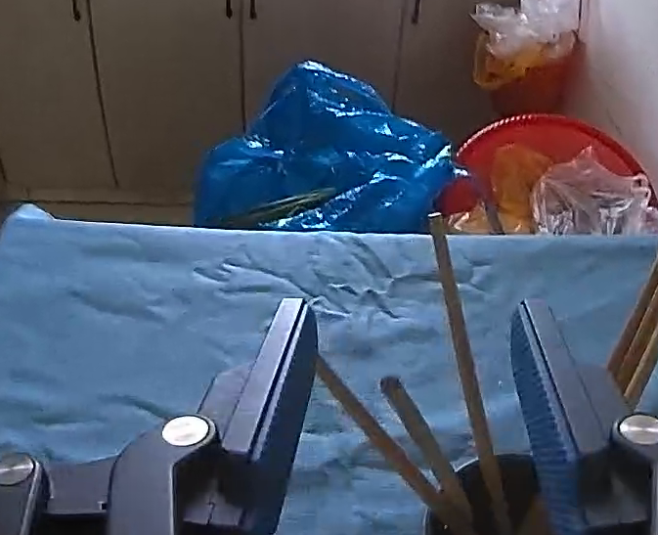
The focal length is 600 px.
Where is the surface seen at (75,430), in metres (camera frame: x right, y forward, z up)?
(-0.169, 0.367, -0.113)

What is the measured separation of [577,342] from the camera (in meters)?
0.439

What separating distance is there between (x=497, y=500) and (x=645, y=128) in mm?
824

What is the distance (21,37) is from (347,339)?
4.180 feet

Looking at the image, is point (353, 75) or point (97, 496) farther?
point (353, 75)

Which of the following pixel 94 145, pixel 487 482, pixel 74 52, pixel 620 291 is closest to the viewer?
pixel 487 482

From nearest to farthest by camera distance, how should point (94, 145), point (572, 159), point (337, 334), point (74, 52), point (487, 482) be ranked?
point (487, 482)
point (337, 334)
point (572, 159)
point (74, 52)
point (94, 145)

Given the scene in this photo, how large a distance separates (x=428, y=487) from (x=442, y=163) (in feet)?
1.725

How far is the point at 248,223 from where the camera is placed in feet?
2.428

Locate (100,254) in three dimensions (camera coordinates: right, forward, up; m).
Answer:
(-0.194, 0.484, 0.005)

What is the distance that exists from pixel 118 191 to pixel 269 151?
922mm

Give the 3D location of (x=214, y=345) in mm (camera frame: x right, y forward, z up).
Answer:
(-83, 428, -58)

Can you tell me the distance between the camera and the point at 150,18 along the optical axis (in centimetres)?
124.5

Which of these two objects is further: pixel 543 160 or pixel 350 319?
pixel 543 160

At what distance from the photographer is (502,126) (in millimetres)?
865

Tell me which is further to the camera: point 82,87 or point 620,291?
point 82,87

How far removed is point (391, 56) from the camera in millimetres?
1326

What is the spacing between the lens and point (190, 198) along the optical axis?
158.8cm

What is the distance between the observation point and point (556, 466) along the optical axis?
0.267 ft

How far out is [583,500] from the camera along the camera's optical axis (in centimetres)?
7.1

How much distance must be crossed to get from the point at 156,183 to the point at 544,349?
156.1 centimetres

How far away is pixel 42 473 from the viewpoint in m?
0.079

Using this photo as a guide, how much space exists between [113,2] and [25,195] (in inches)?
25.89
